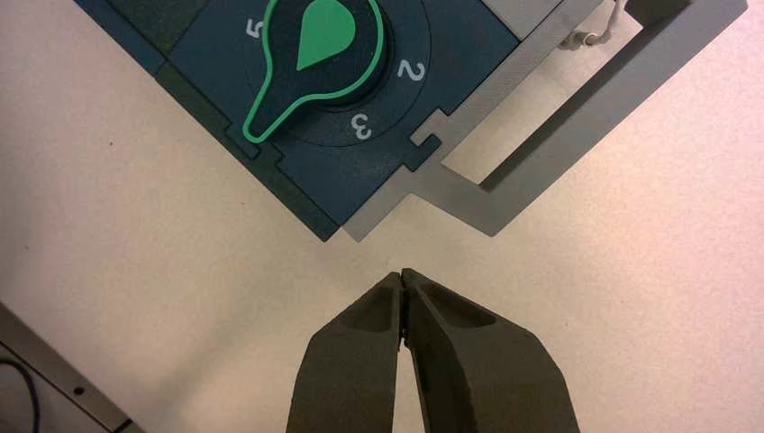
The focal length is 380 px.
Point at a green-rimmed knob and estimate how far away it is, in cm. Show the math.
Pixel: (325, 41)
Edge pixels: (267, 71), (379, 71)
Span in the image = 379 - 267 = 112 px
True span ~ 3.8 cm
Distance from the camera = focal length * true span / span in the image = 380 * 3.8 / 112 = 12.9 cm
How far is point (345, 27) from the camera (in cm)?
12.4
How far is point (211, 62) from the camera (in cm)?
15.2
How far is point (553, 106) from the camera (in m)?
0.224
